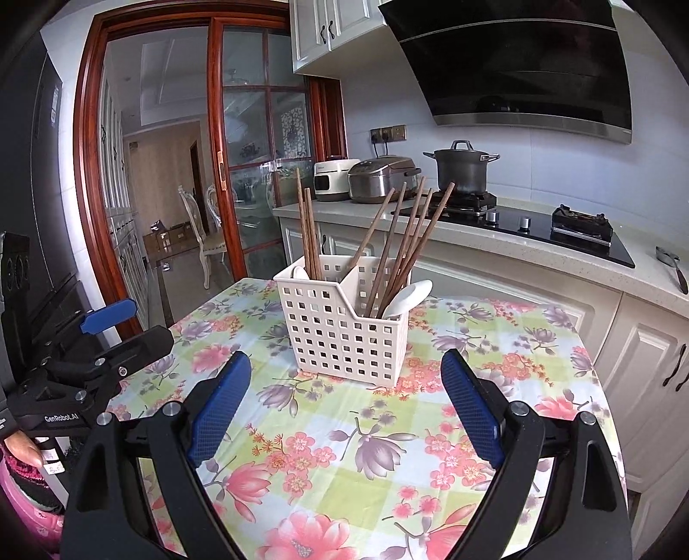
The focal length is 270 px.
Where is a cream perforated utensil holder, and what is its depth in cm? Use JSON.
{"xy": [345, 328], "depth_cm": 30.1}
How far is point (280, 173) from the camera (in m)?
1.54
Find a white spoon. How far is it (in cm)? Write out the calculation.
Pixel: (409, 295)
Opposite edges: (383, 316), (431, 281)
Apparent size = √((431 - 383)² + (316 - 281)²) = 59 px
Real size ≈ 6.7 cm
Distance = focal length × real size / apparent size = 270 × 6.7 / 59 = 30.7 cm
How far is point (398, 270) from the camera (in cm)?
31.9
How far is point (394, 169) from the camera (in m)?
1.09
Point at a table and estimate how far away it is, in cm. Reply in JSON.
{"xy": [366, 452], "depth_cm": 24.0}
